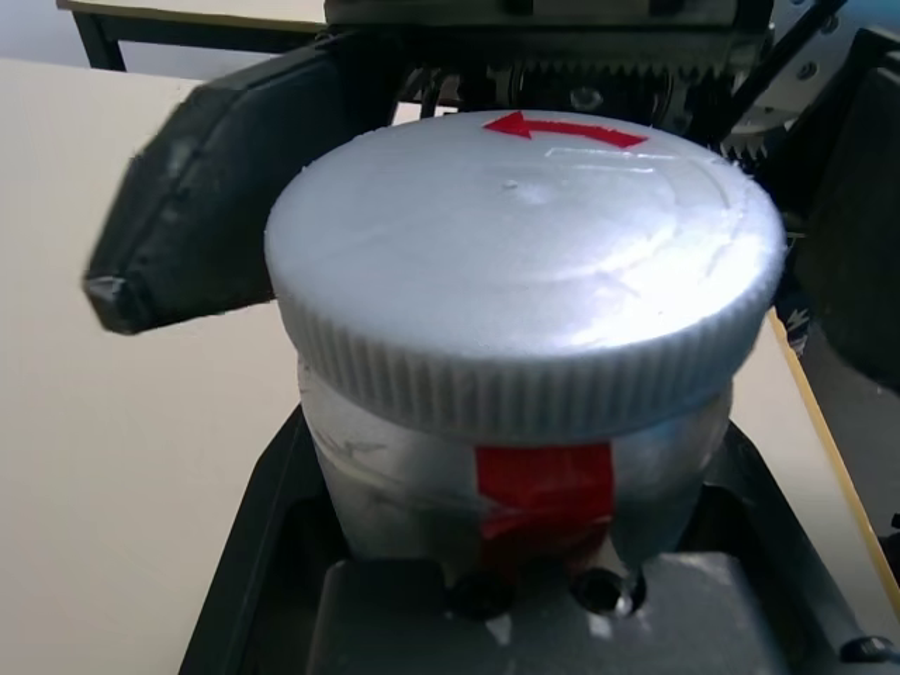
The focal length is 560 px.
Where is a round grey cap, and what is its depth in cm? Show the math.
Pixel: (495, 277)
Opposite edges: (272, 277), (778, 277)
Size in the image = 778 - 272 = 506 px
True size ≈ 5.5 cm
Depth = focal length * true size / size in the image = 560 * 5.5 / 506 = 6.1 cm
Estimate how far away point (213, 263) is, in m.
0.080
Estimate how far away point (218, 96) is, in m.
0.078
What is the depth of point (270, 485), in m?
0.080
